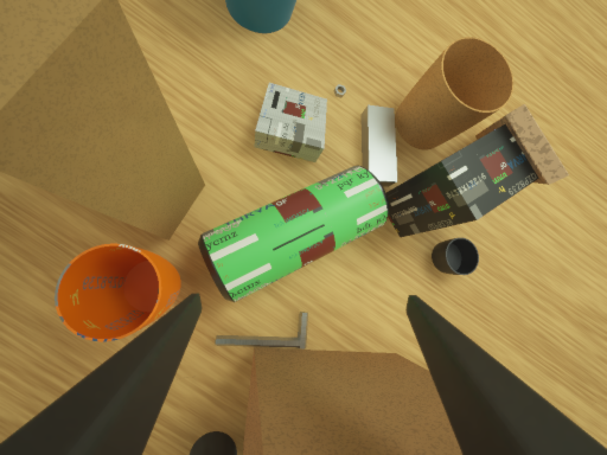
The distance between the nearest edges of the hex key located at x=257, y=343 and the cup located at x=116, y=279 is 1.6 inches.
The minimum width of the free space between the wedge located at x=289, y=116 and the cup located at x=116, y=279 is 4.4 inches.
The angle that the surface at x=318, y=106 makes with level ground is 25°.
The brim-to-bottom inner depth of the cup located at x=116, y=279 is 2.6 inches.
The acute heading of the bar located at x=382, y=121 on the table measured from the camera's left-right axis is 89°.
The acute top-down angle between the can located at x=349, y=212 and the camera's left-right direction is 27°.
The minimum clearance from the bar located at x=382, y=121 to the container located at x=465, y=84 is 0.3 inches.
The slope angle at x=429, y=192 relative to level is 90°.
